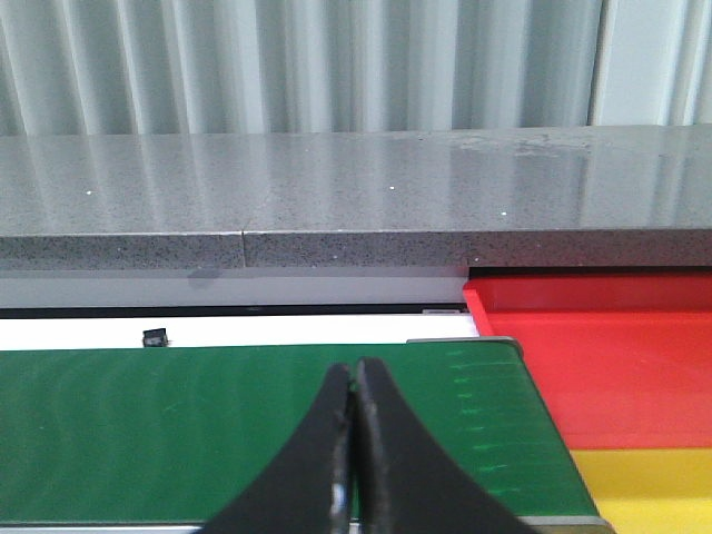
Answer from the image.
Prompt: What camera-frame translation would place the green conveyor belt at (131, 434) exactly where the red tray at (616, 345) is (left/right, up/down, forward/back)? Report lengths in metres.
Response: right: 0.355, up: 0.017 and forward: 0.188

Prompt: Locate the green conveyor belt at (131, 434) first; is the yellow tray at (651, 492) on its left or right side in the image?
Response: right

Prompt: Is the red tray at (616, 345) at a larger or smaller distance from the camera than the yellow tray at (651, 492)? Say farther or closer.
Response: farther

Prompt: is the yellow tray at (651, 492) down or up from the red tray at (616, 345) in the frame
Response: down

